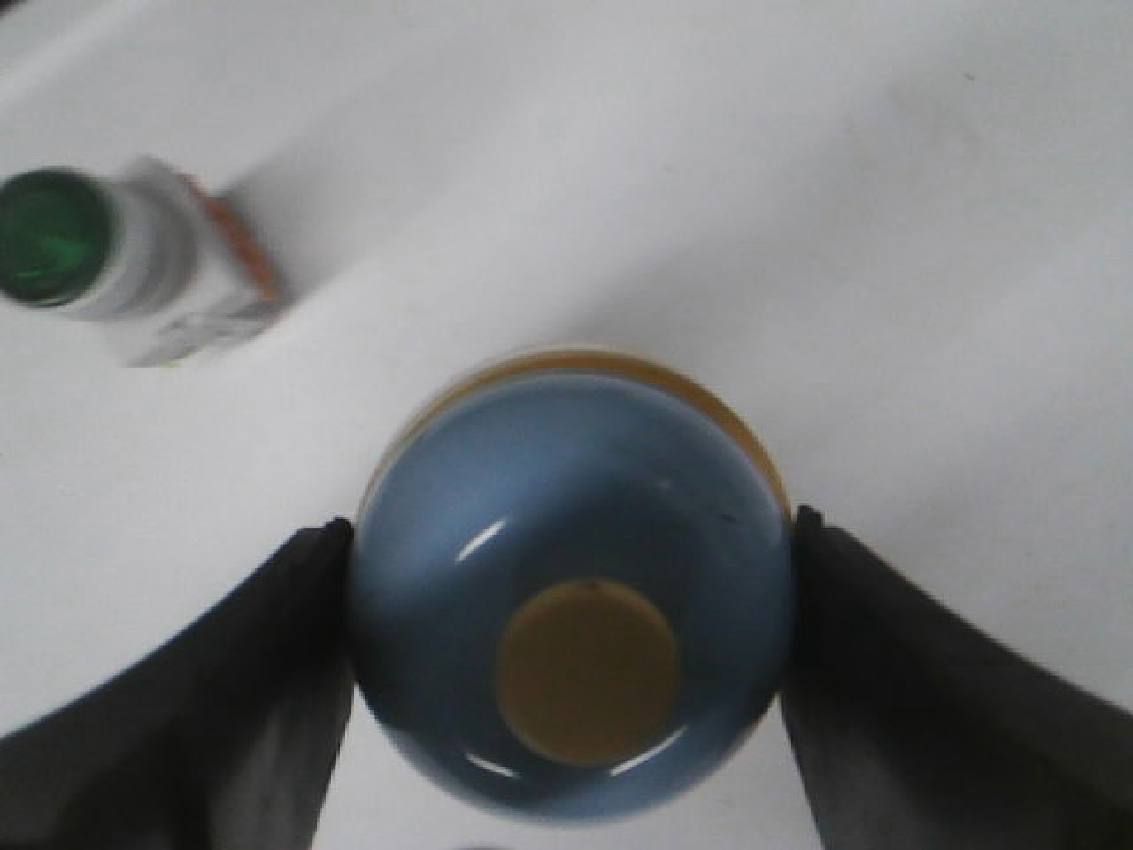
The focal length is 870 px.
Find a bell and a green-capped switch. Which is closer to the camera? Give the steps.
Bell: at (572, 585), depth: about 9.1 cm
Green-capped switch: at (107, 266), depth: about 16.0 cm
Comparison: 9.1 < 16.0
Closer to the camera: bell
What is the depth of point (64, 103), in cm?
23.8
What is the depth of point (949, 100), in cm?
23.9
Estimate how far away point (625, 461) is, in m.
0.097
